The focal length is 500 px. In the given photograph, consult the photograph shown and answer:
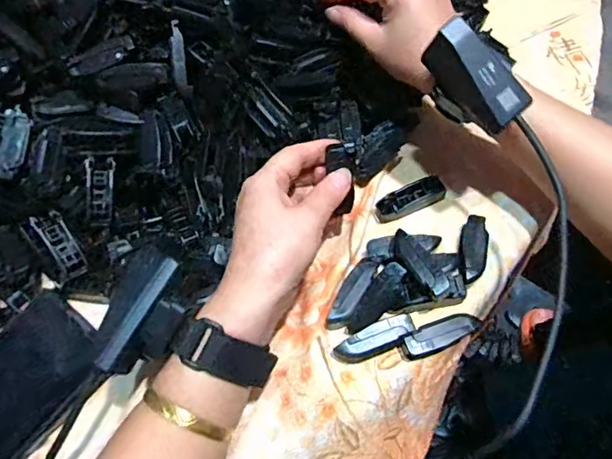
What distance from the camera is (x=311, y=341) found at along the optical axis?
33.6 centimetres

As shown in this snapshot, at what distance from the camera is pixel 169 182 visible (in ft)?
1.224

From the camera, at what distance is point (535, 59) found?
455 millimetres

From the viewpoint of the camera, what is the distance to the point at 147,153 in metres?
0.370

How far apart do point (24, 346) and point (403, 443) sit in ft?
0.895

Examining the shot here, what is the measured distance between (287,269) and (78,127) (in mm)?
200

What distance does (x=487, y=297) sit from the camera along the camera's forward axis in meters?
0.356

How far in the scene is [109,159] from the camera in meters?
0.370

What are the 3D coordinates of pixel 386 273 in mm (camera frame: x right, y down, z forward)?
(55, 30, 333)

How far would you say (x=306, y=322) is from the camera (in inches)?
13.58

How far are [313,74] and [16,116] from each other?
0.710 ft

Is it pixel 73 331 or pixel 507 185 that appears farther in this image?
pixel 507 185

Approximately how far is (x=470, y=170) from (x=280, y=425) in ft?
0.801

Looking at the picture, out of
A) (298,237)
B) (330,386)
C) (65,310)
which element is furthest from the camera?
(65,310)

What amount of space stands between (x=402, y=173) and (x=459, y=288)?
115mm

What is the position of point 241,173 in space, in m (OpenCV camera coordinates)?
(-0.048, -0.042, 0.382)

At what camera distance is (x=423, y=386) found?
34.2 cm

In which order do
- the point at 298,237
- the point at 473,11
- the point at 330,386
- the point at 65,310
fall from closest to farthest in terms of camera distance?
the point at 298,237 < the point at 330,386 < the point at 65,310 < the point at 473,11

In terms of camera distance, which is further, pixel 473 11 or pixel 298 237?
pixel 473 11

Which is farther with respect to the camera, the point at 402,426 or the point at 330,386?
the point at 402,426

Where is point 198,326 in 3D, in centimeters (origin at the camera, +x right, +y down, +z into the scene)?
(-5.8, 5.3, 27.7)

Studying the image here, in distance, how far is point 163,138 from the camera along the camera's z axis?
373 mm

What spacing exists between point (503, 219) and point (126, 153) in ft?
0.940
